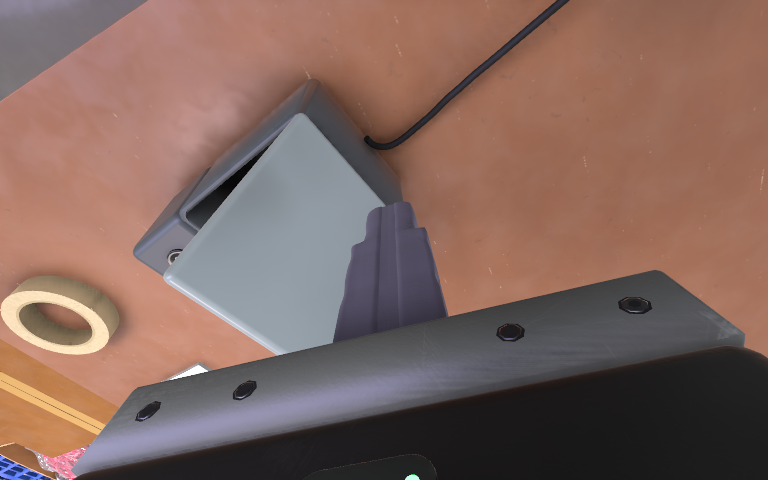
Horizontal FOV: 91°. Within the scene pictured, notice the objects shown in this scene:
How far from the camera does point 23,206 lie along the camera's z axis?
15.19 inches

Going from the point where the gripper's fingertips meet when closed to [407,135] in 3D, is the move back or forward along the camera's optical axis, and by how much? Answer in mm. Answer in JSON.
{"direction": "forward", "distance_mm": 162}

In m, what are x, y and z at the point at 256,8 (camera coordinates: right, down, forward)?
(-0.098, -0.177, 0.292)

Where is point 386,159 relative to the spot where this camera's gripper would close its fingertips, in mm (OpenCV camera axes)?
(-3, -72, 185)

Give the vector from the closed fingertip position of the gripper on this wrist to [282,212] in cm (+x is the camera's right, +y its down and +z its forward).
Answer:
(-6.3, -0.9, 3.1)

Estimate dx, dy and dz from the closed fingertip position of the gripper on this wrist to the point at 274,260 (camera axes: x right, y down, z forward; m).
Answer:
(-0.066, 0.017, 0.024)

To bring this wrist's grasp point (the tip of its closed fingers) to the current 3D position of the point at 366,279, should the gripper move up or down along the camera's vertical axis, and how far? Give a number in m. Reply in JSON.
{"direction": "down", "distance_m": 0.019}

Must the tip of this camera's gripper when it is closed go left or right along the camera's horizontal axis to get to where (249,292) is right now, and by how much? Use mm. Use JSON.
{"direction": "left", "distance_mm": 75}

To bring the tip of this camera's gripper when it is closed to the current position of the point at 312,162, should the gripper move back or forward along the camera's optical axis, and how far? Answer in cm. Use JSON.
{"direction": "forward", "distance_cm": 5.0}

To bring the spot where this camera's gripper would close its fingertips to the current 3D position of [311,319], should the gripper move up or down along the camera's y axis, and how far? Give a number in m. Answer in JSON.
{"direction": "down", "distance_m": 0.052}

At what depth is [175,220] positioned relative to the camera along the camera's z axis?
293 mm

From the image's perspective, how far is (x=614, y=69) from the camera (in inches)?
12.96

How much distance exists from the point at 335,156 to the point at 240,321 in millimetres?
119

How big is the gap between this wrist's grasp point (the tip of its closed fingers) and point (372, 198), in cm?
8.8

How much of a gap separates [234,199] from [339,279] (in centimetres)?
7.9

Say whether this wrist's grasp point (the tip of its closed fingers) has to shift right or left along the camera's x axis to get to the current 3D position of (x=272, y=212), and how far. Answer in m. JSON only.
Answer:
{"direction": "left", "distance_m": 0.067}

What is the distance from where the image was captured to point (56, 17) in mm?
925

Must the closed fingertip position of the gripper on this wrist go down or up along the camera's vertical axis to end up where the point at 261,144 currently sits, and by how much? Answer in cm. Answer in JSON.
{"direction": "up", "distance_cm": 5.8}

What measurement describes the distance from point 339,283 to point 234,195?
0.268ft

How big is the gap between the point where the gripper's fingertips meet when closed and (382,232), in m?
0.034
